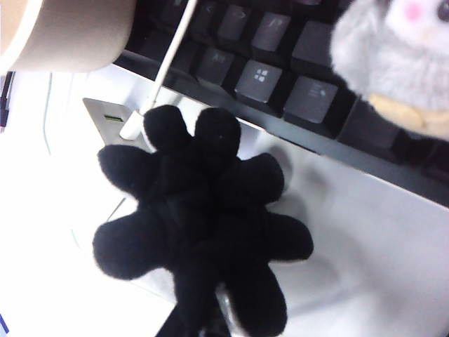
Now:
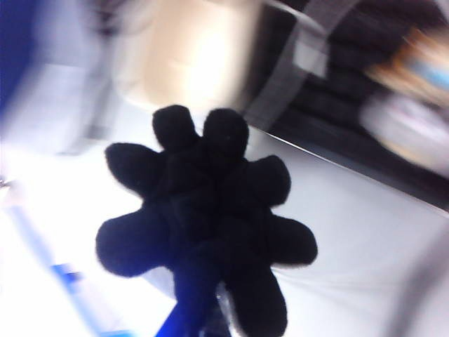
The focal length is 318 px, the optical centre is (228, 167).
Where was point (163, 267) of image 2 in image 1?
on the gripper
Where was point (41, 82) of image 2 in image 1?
out of view
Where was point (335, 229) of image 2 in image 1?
hidden
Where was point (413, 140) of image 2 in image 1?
[412, 74]
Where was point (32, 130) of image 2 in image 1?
out of view
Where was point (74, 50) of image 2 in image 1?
out of view
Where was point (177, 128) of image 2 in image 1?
moved
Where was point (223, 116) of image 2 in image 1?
moved
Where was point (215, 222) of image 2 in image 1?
on the gripper
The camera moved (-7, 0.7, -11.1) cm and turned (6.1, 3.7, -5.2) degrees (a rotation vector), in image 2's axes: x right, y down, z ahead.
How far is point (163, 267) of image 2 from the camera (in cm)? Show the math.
In image 1: it moves with the camera, so can't triangulate
Depth ~ 10.1 cm
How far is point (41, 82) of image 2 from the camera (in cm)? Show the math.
In image 1: out of view, so can't triangulate
Depth ~ 49.3 cm
